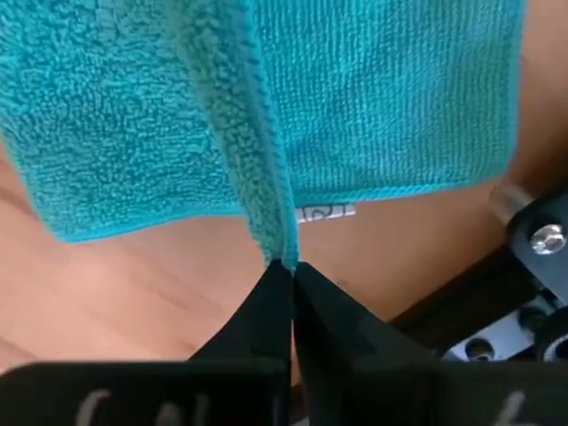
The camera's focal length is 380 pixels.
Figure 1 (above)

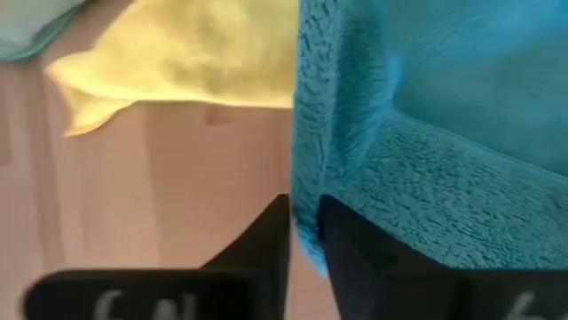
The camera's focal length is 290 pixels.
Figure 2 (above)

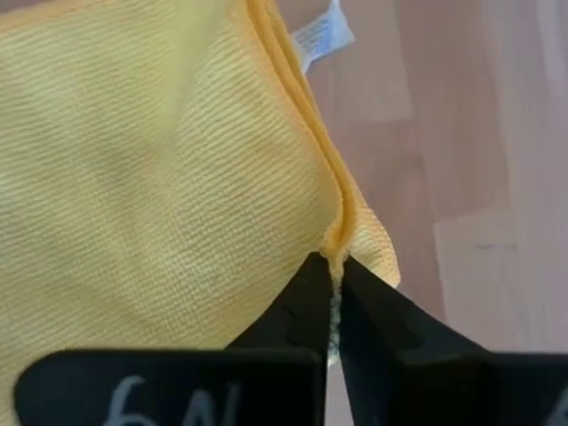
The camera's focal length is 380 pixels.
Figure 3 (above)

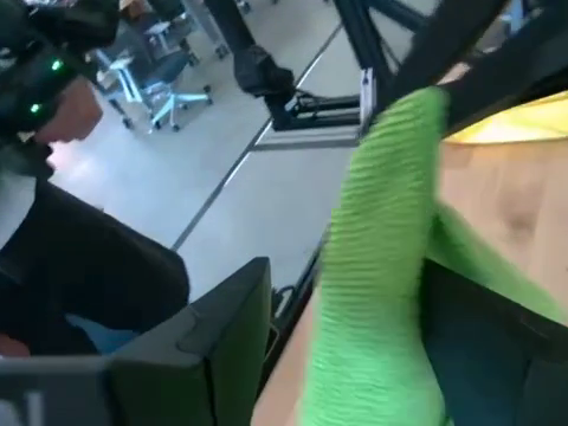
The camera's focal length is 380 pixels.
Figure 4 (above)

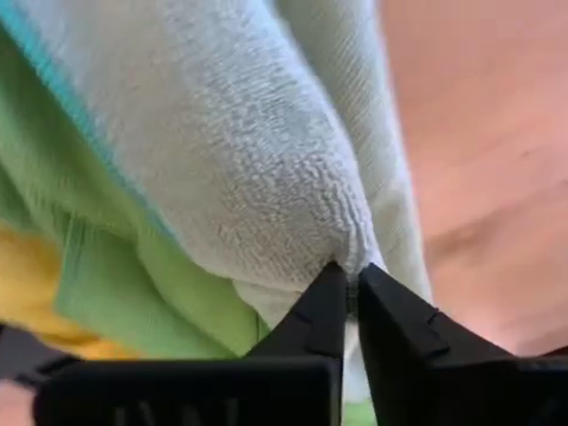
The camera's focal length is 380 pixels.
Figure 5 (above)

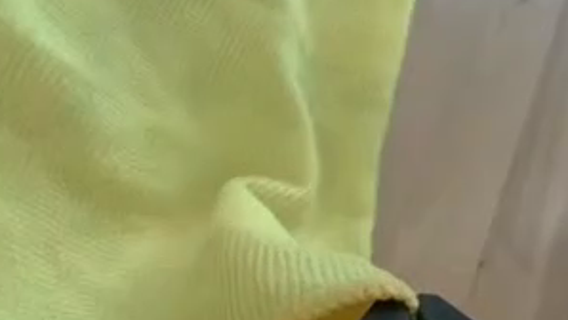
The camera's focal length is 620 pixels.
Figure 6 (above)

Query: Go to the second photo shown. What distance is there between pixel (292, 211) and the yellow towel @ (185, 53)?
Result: Around 0.119 m.
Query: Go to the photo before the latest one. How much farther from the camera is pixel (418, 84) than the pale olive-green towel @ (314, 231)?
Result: Pixel (418, 84) sits 0.053 m further back.
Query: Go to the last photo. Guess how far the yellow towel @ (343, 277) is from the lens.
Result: Its depth is about 0.103 m.
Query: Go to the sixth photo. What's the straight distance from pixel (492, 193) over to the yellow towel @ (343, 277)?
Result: About 0.184 m.
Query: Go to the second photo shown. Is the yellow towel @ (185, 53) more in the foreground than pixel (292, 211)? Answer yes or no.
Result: no
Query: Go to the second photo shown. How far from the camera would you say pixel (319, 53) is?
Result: Roughly 0.095 m.
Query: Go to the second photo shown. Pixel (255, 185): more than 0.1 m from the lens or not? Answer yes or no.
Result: yes
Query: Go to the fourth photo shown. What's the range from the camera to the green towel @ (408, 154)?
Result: 0.090 m, roughly.
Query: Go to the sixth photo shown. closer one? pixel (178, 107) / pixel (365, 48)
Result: Closer: pixel (178, 107)
